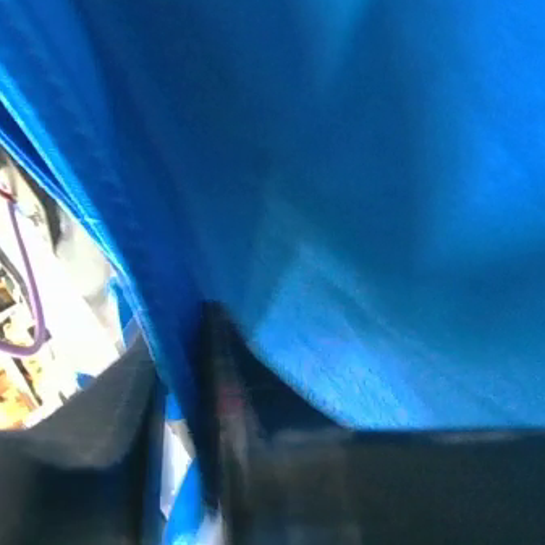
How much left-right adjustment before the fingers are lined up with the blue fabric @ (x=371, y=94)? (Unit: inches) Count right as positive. 1.1
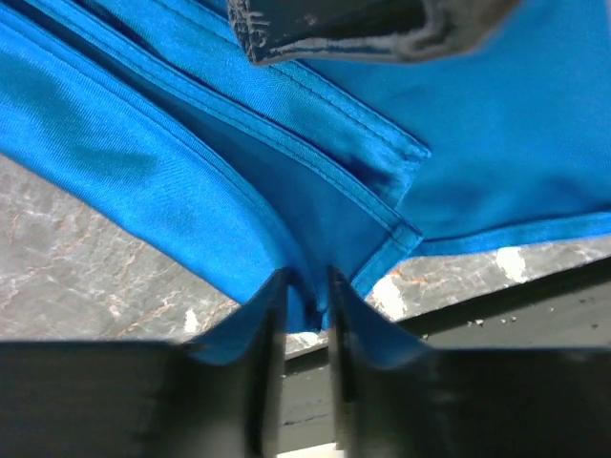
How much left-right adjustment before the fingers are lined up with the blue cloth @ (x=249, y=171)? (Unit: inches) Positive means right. -0.8
